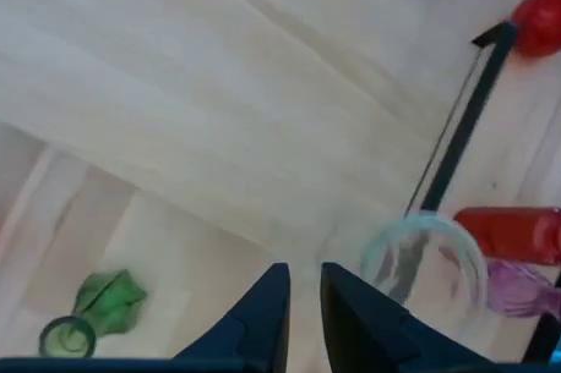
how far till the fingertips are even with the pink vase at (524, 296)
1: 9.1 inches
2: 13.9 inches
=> 1: 9.1 inches
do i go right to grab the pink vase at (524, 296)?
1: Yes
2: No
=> 1: Yes
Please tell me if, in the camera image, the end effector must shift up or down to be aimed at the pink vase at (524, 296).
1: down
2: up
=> 1: down
